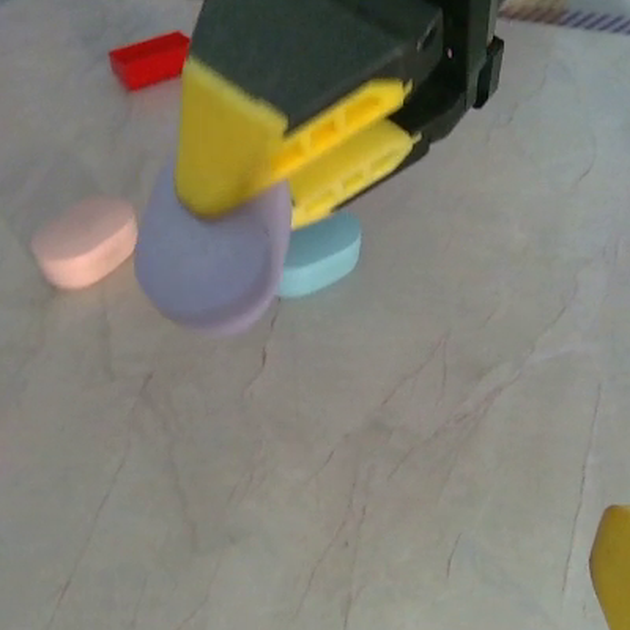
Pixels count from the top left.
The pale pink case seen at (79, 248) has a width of 5.7 cm.
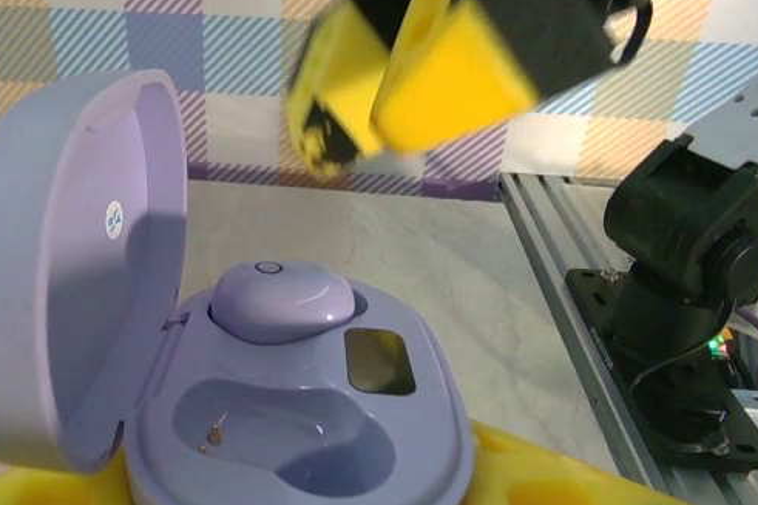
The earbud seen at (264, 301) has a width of 2.1 cm.
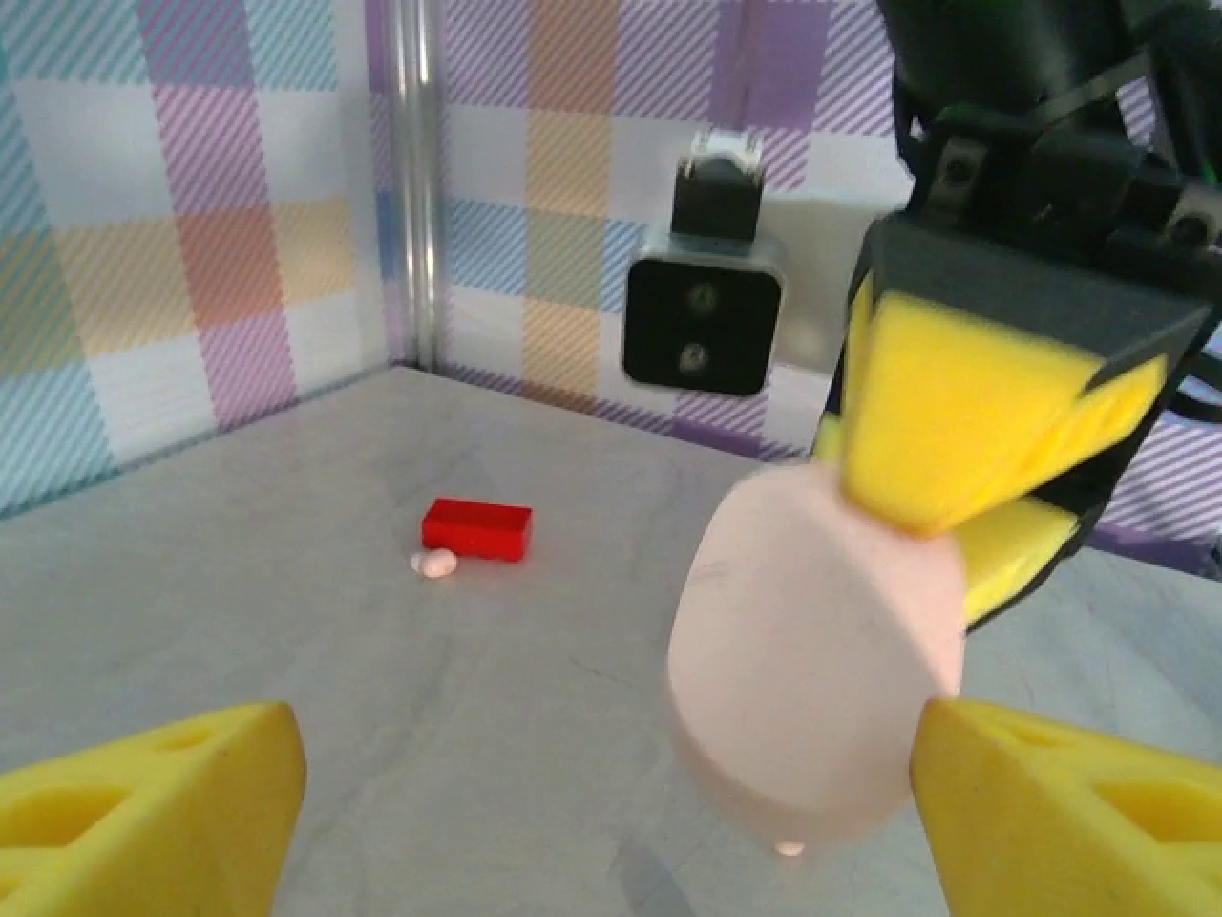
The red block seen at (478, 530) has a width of 3.5 cm.
